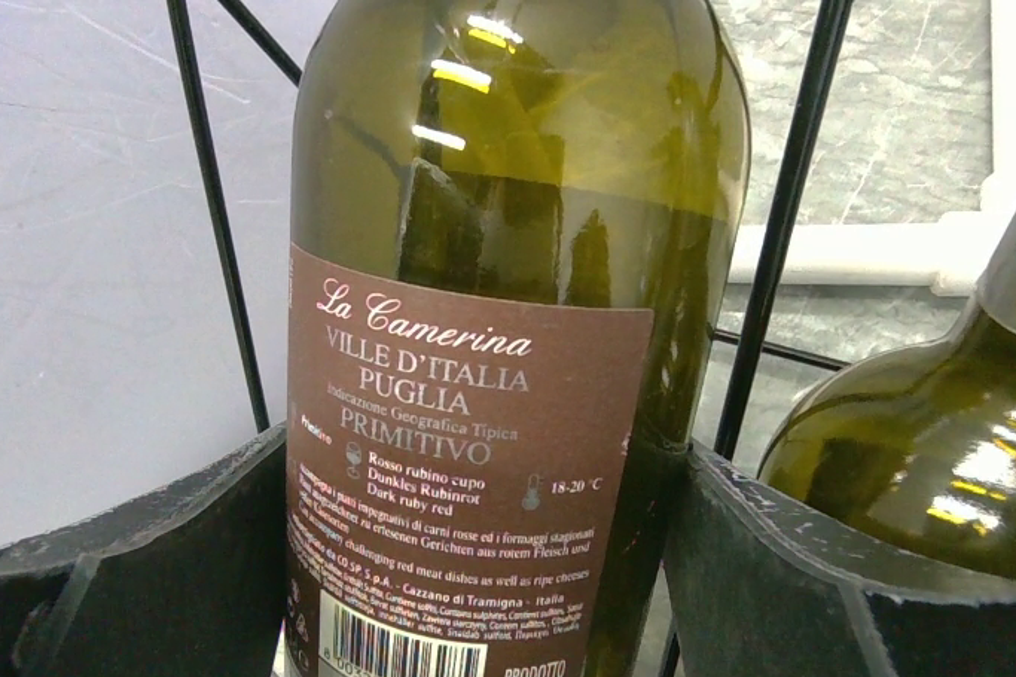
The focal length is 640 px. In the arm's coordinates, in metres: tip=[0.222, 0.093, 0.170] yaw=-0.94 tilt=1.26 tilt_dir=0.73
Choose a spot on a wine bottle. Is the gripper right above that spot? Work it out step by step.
Wine bottle: pixel (481, 223)
Where the gripper would land: (486, 436)
Gap right in the picture: about 0.023 m
Gap up in the picture: about 0.011 m
Picture right, in the arm's axes = (cos(yaw), sin(yaw)) = (cos(-0.94), sin(-0.94)) = (0.590, -0.808)
Picture up, in the arm's axes = (-sin(yaw), cos(yaw)) = (0.808, 0.590)
Move = gap right * picture right + gap up * picture up = 0.023 * (0.590, -0.808) + 0.011 * (0.808, 0.590) = (0.022, -0.012) m
Target = tip + move = (0.222, 0.093) + (0.022, -0.012) = (0.244, 0.081) m
Distance to move = sqrt(0.022^2 + (-0.012)^2) = 0.025 m
Lined up (within 0.02 m)? 0.025 >= 0.02, so no
